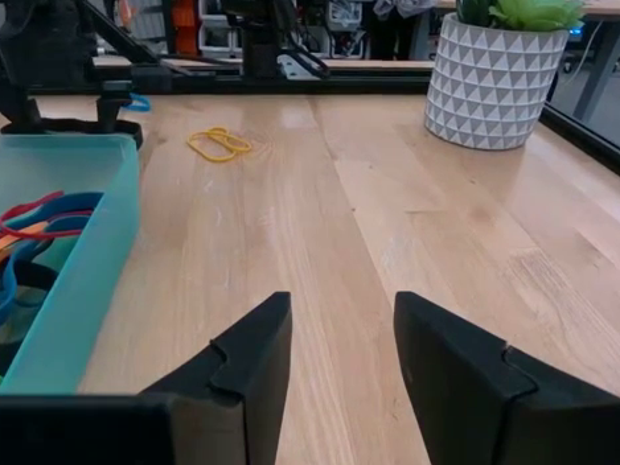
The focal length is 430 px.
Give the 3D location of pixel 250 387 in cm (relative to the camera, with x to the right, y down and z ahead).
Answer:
(-0.9, 2.2, 6.1)

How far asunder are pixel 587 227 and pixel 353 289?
0.228m

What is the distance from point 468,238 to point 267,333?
30.4 cm

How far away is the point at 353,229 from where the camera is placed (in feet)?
1.158

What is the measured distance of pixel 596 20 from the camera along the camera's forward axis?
229.2 centimetres

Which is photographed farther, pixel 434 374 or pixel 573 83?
pixel 573 83

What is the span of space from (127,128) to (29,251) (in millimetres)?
244

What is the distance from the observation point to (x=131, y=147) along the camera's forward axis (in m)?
0.316

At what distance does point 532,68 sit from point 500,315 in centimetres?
28.6

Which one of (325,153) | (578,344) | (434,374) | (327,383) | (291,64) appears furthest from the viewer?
(291,64)

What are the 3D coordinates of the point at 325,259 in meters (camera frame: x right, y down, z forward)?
(0.011, 0.020, 0.319)

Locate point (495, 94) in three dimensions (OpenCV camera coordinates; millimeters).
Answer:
(193, -145, 453)

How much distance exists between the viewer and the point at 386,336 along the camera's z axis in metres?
0.264

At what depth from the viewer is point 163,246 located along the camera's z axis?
32.2cm

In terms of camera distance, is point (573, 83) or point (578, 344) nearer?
point (578, 344)

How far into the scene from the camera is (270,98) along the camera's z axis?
1.955ft

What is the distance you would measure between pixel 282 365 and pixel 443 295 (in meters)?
0.231

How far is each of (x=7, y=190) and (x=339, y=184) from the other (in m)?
0.282

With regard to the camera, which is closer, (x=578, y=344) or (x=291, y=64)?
(x=578, y=344)

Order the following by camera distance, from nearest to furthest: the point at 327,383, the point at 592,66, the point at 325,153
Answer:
the point at 327,383, the point at 325,153, the point at 592,66

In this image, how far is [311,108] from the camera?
57.0 cm

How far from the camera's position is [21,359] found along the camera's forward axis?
0.162m

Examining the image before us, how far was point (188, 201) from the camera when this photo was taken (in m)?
0.375
